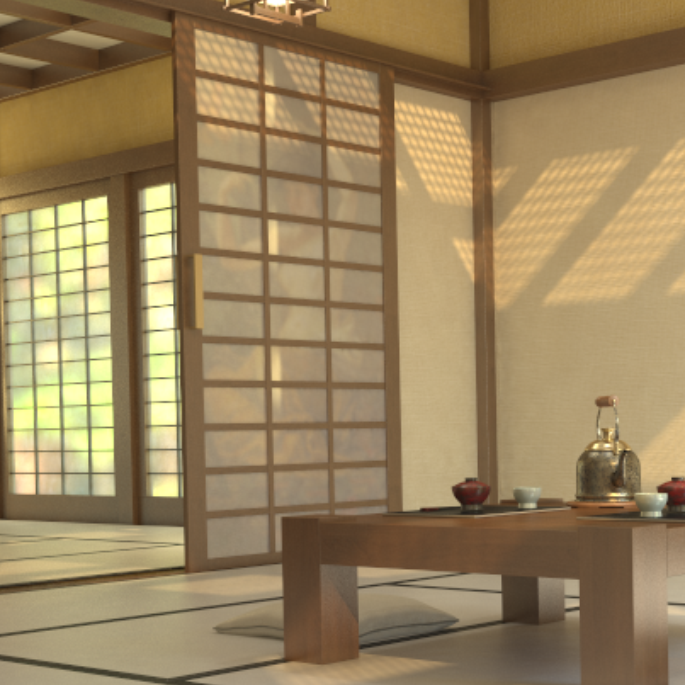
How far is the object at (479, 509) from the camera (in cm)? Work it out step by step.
Opposite edges: (394, 515), (564, 502)
True span ≈ 43.8 cm
Span in pixels = √((564 − 394)² + (515 − 502)²) = 170 px
Focal length ≈ 1510 px
Distance = focal length × true span ÷ span in pixels = 1510 × 43.8 ÷ 170 = 389.0 cm
